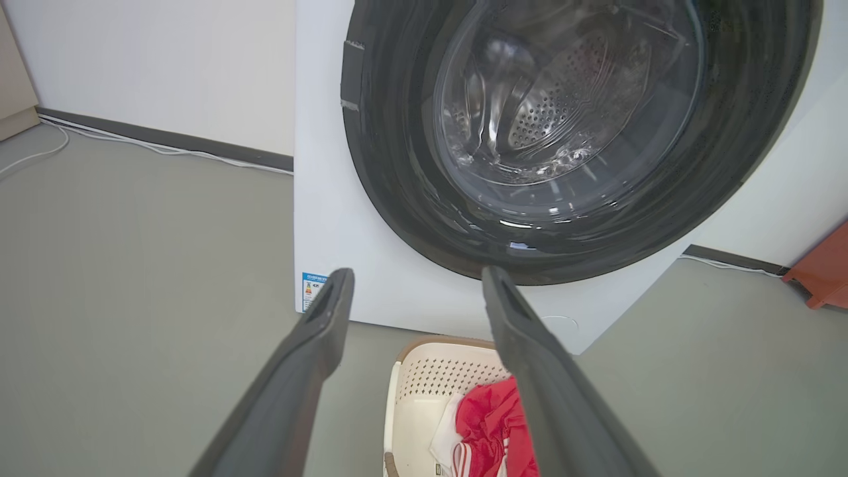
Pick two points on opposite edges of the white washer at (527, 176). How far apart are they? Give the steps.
Actual size ≈ 56.2 cm
Edge pixels: (295, 176), (746, 176)
Apparent size = 746 - 295 = 451 px
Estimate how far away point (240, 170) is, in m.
0.97
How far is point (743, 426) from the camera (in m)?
0.64
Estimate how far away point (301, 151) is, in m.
0.40
